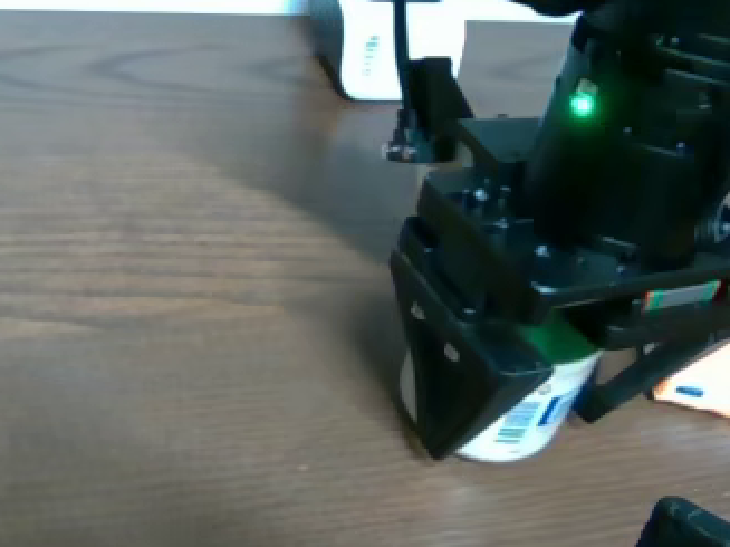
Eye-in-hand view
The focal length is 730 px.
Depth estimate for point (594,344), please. 230 mm
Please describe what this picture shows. A black robotic gripper with a lit green indicator is positioned around a white container with a green top on a brown wood-grain surface, with other items partly visible nearby.
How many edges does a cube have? A cube has twelve edges.
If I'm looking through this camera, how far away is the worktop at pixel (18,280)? 315 mm
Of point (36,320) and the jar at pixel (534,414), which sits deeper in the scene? point (36,320)
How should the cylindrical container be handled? Grip its sides gently and keep it upright.
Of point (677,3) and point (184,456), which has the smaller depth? point (677,3)
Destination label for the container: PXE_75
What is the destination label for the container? The destination label is PXE_75.
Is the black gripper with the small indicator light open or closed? It is closed around an object.
